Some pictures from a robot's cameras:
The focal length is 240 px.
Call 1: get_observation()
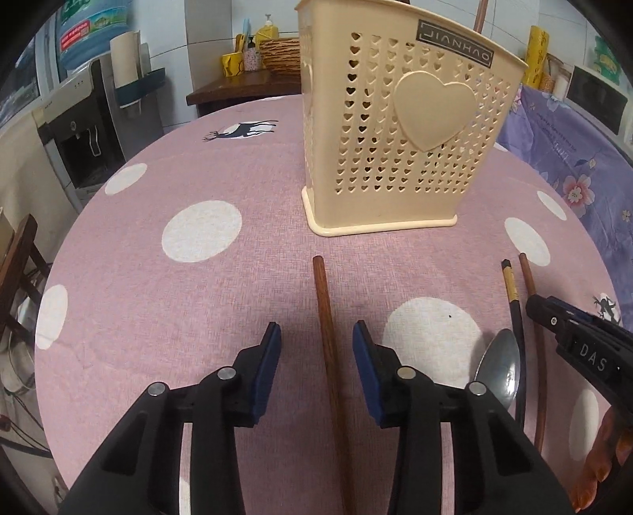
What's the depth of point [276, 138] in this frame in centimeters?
27.8 cm

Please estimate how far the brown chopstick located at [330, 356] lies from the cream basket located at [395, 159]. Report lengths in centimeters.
12.0 cm

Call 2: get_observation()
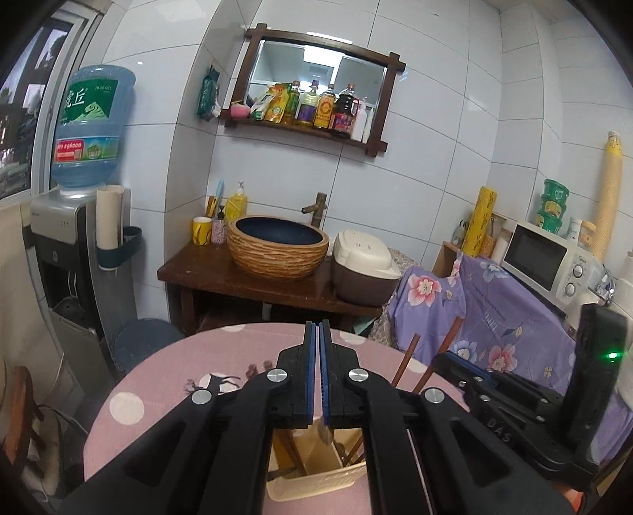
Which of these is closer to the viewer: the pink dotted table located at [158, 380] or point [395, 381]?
point [395, 381]

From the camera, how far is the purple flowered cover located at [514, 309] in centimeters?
69.6 cm

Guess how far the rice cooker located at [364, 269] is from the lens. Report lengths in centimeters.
72.7 cm

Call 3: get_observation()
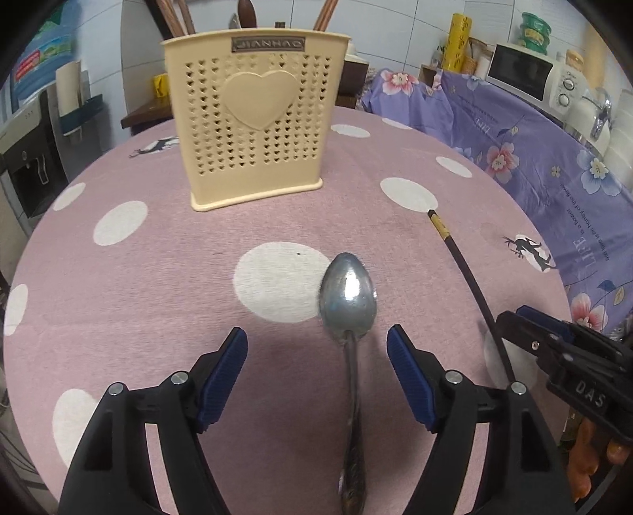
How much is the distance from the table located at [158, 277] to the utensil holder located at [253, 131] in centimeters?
13.5 cm

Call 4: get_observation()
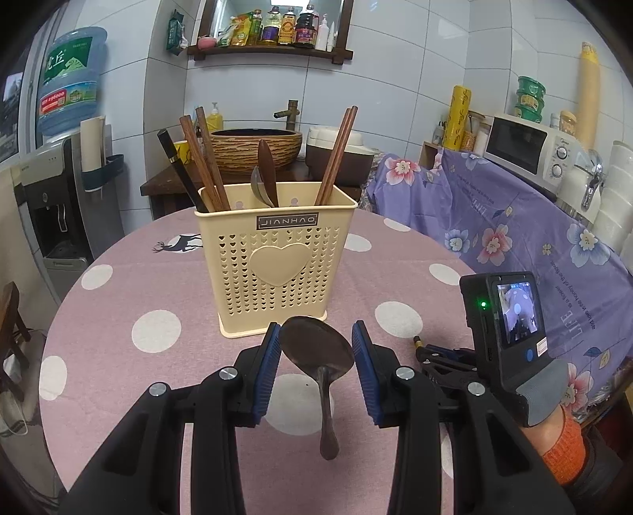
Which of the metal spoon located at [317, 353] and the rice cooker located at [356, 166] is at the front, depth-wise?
the metal spoon

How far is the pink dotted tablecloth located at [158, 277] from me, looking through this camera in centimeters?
32.0 cm

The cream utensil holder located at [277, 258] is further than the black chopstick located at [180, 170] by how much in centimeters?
8.1 cm

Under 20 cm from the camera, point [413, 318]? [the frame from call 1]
yes

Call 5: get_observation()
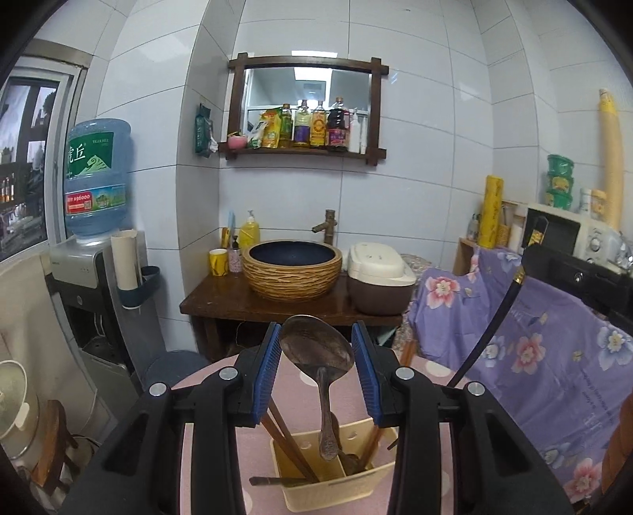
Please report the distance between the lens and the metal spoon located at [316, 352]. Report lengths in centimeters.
11.1 cm

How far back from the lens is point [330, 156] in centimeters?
105.3 cm

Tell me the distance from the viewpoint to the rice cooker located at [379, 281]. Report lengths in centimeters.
71.9 cm

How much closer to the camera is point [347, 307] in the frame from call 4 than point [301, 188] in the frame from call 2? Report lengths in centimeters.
76.1 cm

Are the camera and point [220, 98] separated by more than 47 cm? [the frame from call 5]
yes

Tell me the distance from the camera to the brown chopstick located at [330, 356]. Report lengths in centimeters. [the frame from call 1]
12.2 cm

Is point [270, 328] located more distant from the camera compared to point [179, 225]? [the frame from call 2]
no

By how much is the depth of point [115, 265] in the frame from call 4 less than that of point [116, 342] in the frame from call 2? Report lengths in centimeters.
30.7 cm

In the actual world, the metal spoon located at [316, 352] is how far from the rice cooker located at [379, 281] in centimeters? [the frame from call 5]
63.6 cm

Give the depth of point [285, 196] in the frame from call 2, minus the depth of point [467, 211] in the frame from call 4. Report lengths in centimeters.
24.0 cm

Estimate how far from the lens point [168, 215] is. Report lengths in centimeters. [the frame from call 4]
48.3 cm

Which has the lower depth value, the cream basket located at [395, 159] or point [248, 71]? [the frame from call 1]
the cream basket located at [395, 159]

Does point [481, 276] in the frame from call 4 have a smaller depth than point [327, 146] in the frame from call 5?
yes

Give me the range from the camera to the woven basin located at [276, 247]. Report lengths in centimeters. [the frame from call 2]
73.5 cm

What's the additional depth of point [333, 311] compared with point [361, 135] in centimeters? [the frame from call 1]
2.6 cm

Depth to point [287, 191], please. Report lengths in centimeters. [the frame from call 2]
108.9 cm

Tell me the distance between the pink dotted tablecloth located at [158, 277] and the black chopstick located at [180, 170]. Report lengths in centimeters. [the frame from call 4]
25.4 cm

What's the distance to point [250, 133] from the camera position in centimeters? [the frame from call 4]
93.7 cm

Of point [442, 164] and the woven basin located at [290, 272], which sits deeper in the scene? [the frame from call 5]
point [442, 164]

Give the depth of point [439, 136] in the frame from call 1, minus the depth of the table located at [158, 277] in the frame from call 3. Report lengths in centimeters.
-3.6 cm

